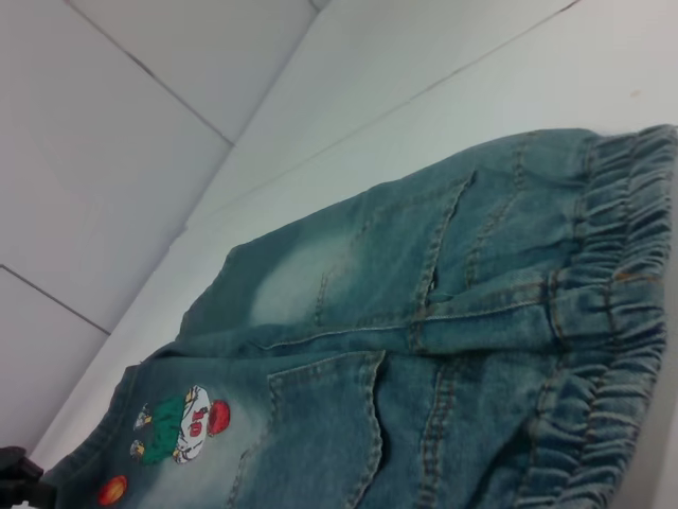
In camera coordinates, the ruffled waist at pixel x=614, y=318 has a depth of 26.4 centimetres.
Measured from the camera, the closer of the spot at x=652, y=86 and the ball at pixel x=111, y=490 is the spot at x=652, y=86.
How much farther the spot at x=243, y=181 is than the spot at x=394, y=186 from the camera: 40.5 centimetres.
